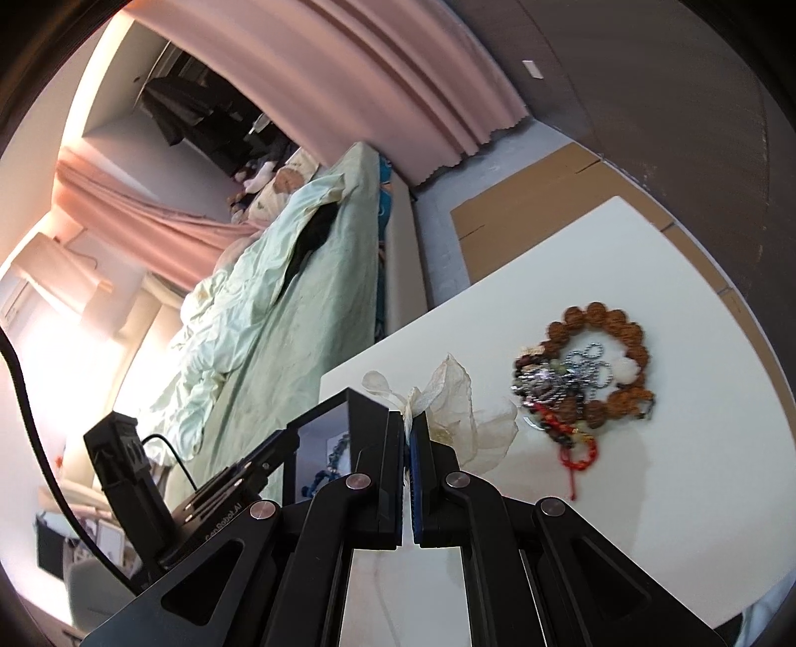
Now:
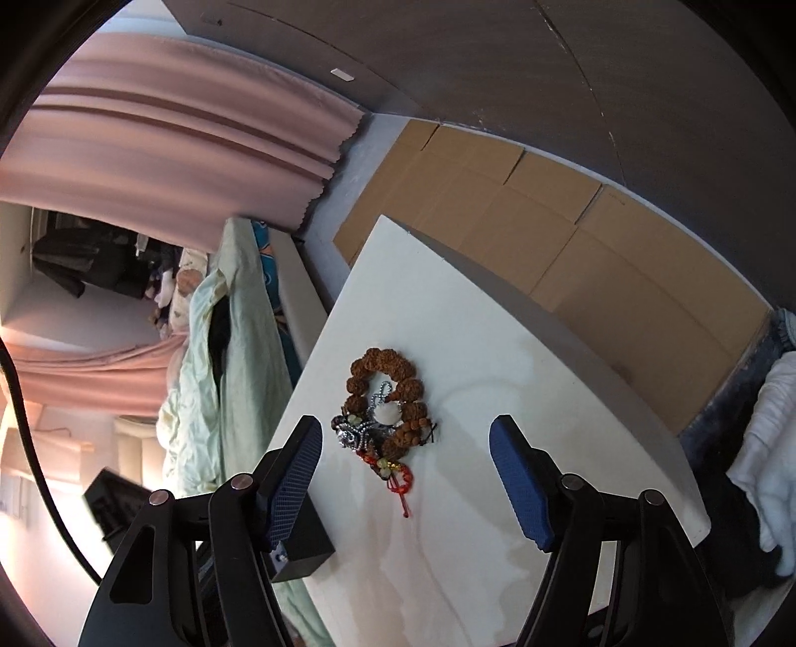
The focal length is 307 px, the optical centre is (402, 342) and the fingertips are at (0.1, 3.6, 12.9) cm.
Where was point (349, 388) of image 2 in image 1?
[551, 332]
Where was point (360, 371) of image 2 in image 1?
[578, 319]
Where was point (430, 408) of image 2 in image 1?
[650, 383]
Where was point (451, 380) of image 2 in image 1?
[683, 362]
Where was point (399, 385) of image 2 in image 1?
[635, 348]
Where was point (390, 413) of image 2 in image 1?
[628, 371]
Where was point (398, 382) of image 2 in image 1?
[633, 345]
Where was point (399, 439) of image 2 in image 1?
[617, 404]
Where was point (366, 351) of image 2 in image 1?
[590, 303]
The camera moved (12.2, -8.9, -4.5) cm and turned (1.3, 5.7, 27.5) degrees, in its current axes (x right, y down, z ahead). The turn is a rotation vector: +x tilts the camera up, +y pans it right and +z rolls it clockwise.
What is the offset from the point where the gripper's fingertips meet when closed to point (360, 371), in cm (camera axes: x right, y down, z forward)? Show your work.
Same point in image 1: (578, 319)
Lens distortion: too large to triangulate
Depth by eye ~ 25.6 cm
Right of the camera = (x - centre x) * depth / focal length = (360 - 402) * 25.6 / 307 = -3.5 cm
Down from the camera = (y - centre y) * depth / focal length = (371 - 342) * 25.6 / 307 = 2.4 cm
Offset = (right, down, depth) - fingertips = (-3.5, 2.4, 25.6) - (0.1, 3.6, 12.9) = (-3.6, -1.2, 12.7) cm
Between the fingers? no
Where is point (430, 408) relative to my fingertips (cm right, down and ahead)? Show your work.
Same point in image 1: (650, 383)
Lens distortion: too large to triangulate
Depth by eye ~ 21.3 cm
Right of the camera = (x - centre x) * depth / focal length = (430 - 402) * 21.3 / 307 = 1.9 cm
Down from the camera = (y - centre y) * depth / focal length = (408 - 342) * 21.3 / 307 = 4.6 cm
Offset = (right, down, depth) - fingertips = (1.9, 4.6, 21.3) - (0.1, 3.6, 12.9) = (1.8, 1.0, 8.4) cm
Between the fingers? no
